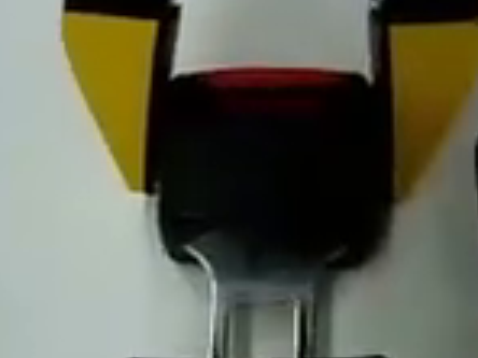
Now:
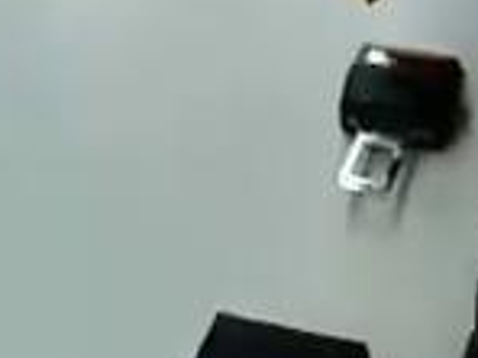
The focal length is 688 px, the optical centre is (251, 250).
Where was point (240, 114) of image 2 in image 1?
hidden
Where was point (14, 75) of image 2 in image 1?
out of view
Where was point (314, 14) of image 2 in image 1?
out of view
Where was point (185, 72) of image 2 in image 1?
out of view
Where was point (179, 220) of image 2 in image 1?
[7, 218]
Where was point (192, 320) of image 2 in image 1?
out of view
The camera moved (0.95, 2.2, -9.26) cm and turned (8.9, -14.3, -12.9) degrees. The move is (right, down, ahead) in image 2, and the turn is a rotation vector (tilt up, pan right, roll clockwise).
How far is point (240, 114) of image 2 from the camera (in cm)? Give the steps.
Same point in image 1: hidden, so can't triangulate
Estimated depth ≈ 32.0 cm
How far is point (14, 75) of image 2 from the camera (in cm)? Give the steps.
Same point in image 1: out of view, so can't triangulate
Estimated depth ≈ 37.6 cm
